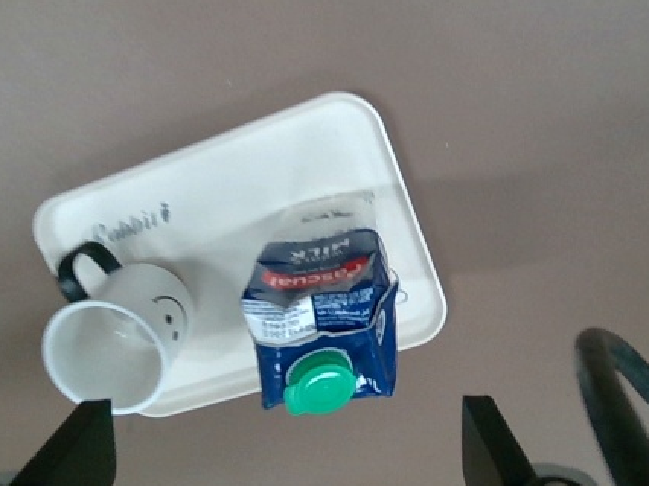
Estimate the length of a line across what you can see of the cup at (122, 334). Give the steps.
Physical size ≈ 9.1 cm
Opposite edges: (56, 312), (177, 352)
Size in pixels = √((177 - 56)² + (352 - 312)²) = 127 px
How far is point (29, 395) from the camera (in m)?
0.55
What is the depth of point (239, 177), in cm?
46.6
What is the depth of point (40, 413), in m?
0.55
